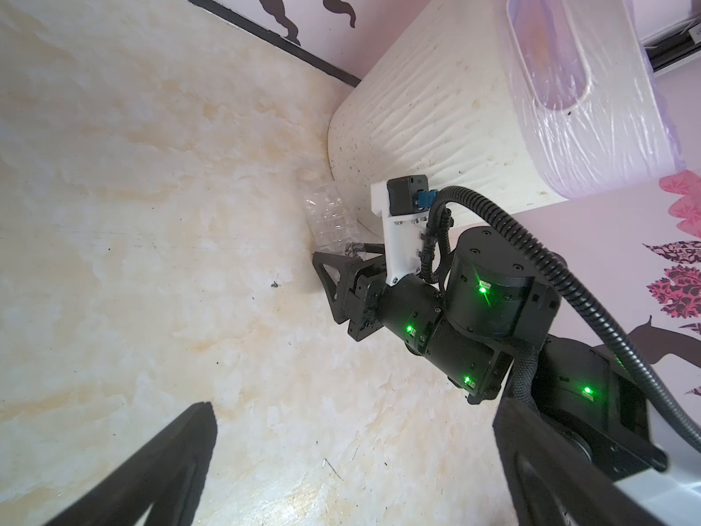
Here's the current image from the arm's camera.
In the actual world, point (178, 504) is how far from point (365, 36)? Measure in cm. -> 53.1 centimetres
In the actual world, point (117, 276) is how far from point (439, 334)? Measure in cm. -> 26.0 centimetres
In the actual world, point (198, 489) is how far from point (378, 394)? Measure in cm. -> 31.6 centimetres
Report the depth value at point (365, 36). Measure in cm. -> 44.2 centimetres
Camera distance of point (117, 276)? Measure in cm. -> 23.5 centimetres
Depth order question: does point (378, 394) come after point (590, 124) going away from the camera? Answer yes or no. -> yes
